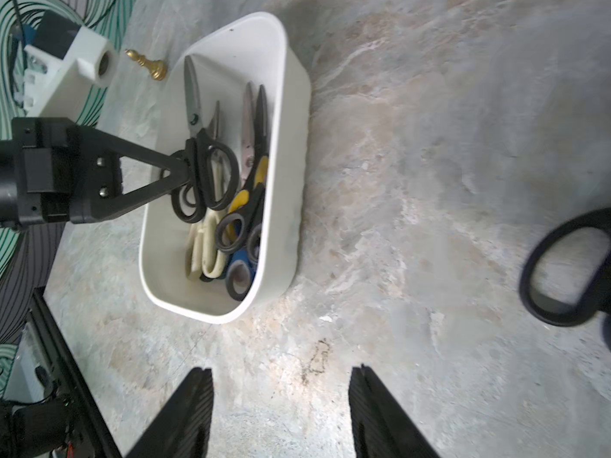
Q1. Which way across the photo must the white storage box at (246, 53) be dragged so that it reaches the scissors at (603, 300)? Pick right or left.
1: right 2: left
A1. 1

Q2. Judging by the image, which way, down or up, should the scissors at (603, 300) go to reach the white storage box at (246, 53)?
1: down 2: up
A2. 2

Q3. Relative to where the scissors at (603, 300) is, is the white storage box at (246, 53) closer to the lens or farther from it?
1: closer 2: farther
A3. 2

